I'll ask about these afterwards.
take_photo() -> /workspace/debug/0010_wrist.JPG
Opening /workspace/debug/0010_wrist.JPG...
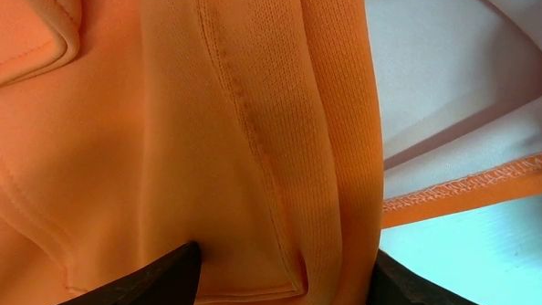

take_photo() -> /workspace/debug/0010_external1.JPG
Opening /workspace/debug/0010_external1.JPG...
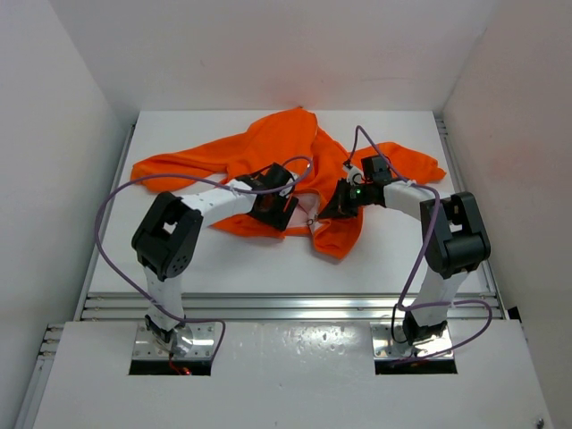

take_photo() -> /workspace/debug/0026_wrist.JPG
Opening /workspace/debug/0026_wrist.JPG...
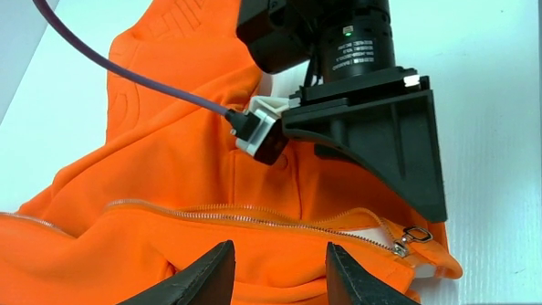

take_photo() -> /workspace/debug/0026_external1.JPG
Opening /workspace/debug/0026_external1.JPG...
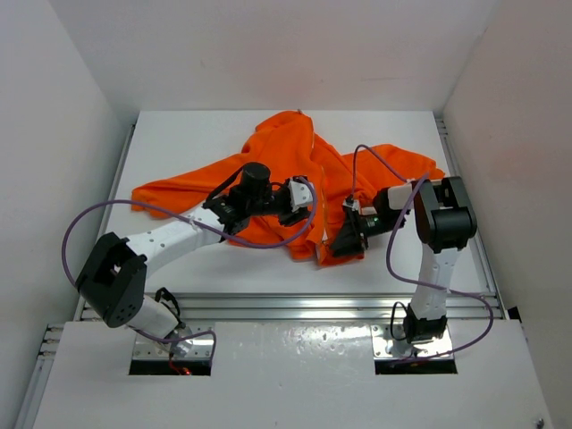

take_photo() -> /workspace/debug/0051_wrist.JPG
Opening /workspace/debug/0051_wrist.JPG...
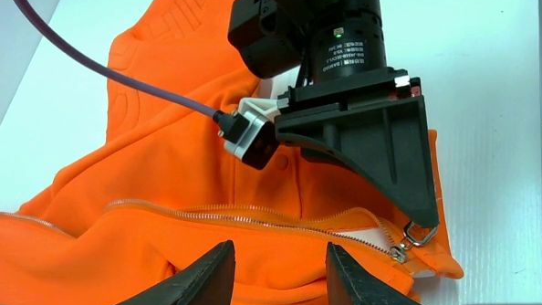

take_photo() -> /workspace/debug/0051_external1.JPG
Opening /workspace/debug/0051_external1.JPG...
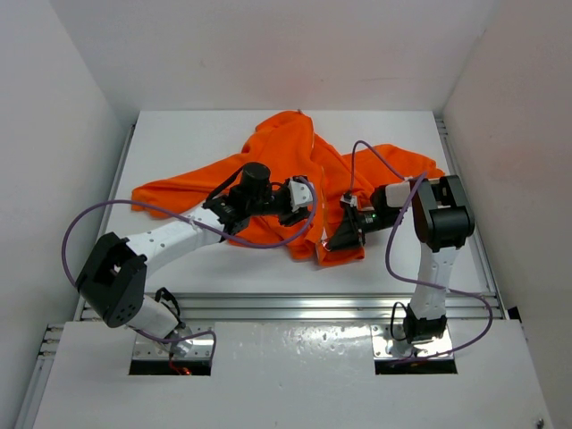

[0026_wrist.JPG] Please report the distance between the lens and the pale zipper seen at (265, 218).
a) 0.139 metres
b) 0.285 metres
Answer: b
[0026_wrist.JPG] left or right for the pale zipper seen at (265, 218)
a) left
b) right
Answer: a
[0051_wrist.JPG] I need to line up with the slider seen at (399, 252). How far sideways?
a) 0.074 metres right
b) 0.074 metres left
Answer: a
